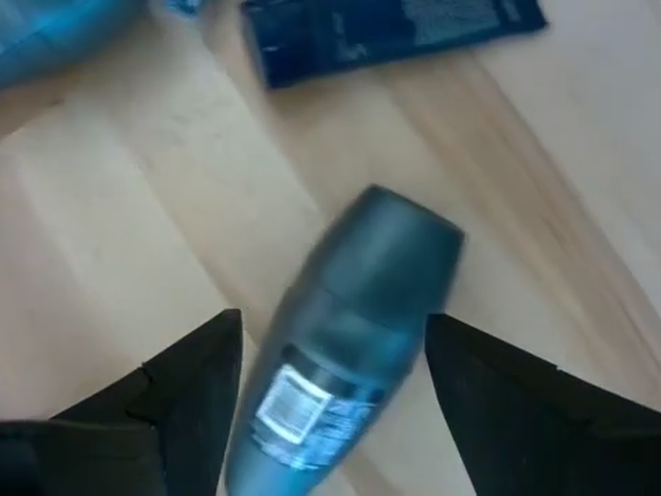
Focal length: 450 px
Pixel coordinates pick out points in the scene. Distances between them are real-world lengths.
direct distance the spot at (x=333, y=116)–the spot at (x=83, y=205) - 9.8 cm.
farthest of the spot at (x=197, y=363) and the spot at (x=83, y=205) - The spot at (x=83, y=205).
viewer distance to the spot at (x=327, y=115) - 16.4 cm.
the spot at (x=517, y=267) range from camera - 16.8 cm.
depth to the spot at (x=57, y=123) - 15.8 cm.
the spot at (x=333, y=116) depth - 16.5 cm.
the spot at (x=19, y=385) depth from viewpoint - 15.6 cm.
